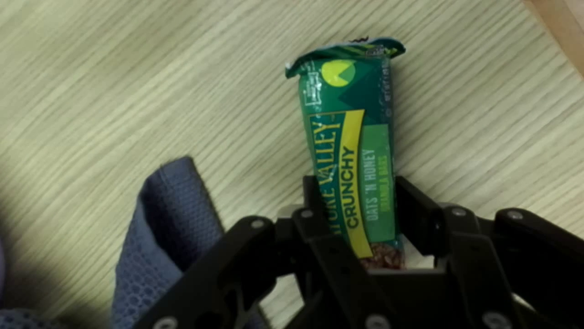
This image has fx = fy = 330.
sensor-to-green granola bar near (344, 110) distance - 14 centimeters
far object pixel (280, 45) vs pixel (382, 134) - pixel (280, 45)
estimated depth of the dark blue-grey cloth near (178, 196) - 17 centimeters
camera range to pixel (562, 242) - 11 centimeters
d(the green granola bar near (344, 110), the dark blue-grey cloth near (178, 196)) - 10 centimeters
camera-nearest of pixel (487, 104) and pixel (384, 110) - pixel (384, 110)
